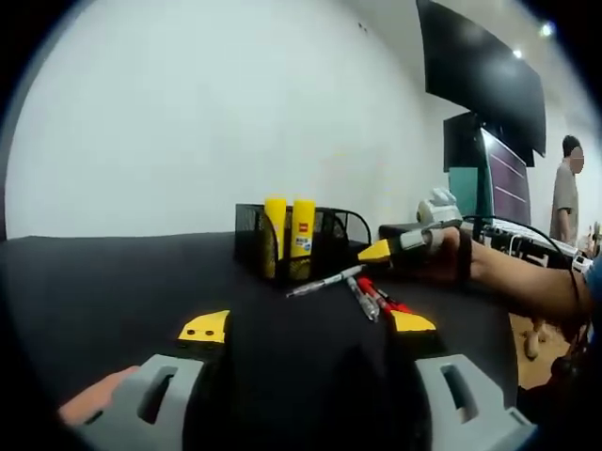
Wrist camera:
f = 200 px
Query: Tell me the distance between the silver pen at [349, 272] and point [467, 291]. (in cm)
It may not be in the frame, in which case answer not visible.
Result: About 20.6 cm.
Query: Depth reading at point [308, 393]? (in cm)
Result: Depth: 9.0 cm.
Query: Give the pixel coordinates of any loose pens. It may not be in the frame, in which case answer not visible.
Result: [362, 287]
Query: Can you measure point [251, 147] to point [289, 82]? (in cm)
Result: 32.5 cm
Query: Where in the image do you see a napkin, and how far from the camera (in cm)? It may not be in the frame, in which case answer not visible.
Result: not visible
